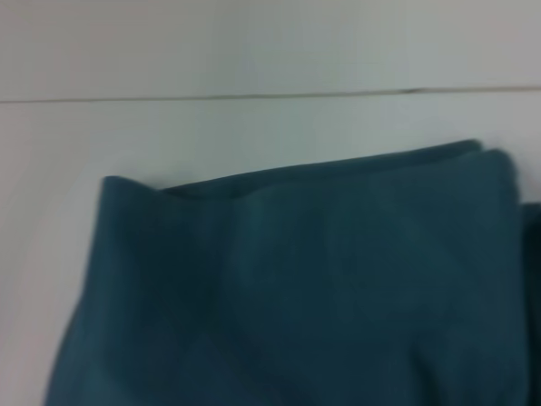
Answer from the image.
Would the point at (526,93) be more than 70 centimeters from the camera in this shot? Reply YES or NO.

NO

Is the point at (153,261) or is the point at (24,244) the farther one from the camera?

The point at (24,244) is the farther one.

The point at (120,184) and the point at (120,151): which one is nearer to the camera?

Closer: the point at (120,184)

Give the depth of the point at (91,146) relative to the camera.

Approximately 42 centimeters.

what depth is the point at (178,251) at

I'd say 33 centimeters.

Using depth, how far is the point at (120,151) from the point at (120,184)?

About 7 centimeters apart.

